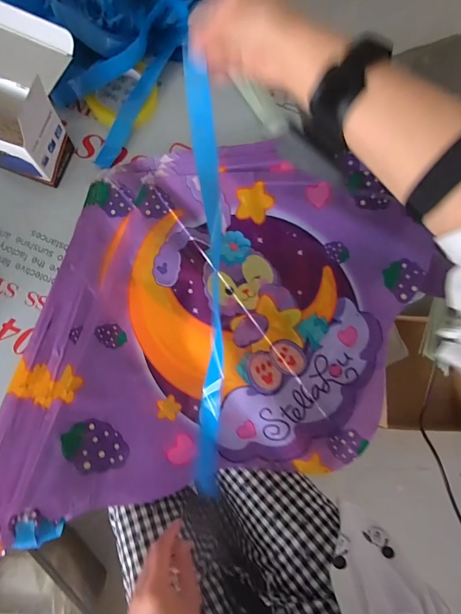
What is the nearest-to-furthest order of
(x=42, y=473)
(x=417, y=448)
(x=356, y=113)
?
(x=356, y=113)
(x=42, y=473)
(x=417, y=448)

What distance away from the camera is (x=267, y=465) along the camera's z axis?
0.48 metres

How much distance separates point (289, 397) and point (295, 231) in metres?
0.26

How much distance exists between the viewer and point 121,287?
1.614 ft

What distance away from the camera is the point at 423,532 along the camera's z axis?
828mm

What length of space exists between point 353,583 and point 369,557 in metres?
0.04

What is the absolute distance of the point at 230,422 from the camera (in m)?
0.49

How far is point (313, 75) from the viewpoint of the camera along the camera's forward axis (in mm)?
258

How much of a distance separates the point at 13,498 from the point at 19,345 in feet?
0.68

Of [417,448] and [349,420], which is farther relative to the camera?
[417,448]

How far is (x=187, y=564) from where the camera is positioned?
371 mm

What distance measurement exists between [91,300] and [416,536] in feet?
3.17

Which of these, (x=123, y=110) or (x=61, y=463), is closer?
(x=61, y=463)

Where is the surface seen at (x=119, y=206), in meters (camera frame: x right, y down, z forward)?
(-0.170, -0.153, 0.507)

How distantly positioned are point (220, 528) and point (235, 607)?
12.4 cm

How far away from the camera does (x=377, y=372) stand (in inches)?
20.91

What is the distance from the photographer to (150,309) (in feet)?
1.62

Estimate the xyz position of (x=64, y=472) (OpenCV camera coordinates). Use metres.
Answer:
(-0.231, 0.231, 0.443)

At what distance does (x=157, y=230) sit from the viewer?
1.653 ft

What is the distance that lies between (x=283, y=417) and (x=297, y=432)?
3.0 centimetres

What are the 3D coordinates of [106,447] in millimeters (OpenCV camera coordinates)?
(-180, 204, 464)

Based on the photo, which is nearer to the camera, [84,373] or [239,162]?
[84,373]

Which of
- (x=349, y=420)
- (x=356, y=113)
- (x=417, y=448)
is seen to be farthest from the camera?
(x=417, y=448)
